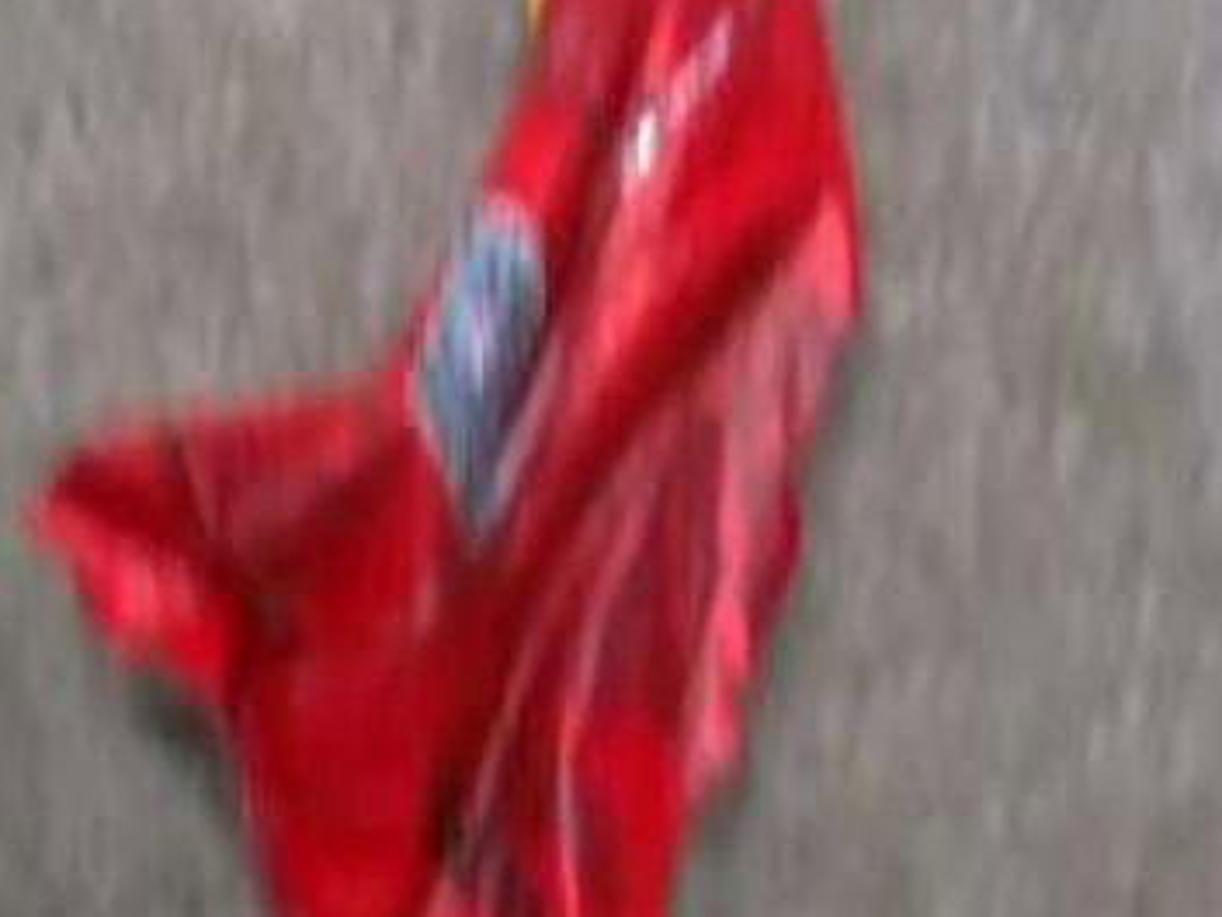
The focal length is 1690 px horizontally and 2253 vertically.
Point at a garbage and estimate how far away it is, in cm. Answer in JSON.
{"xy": [466, 585], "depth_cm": 11.6}
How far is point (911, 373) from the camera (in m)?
0.130
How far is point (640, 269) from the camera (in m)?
0.121
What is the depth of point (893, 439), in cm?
12.9
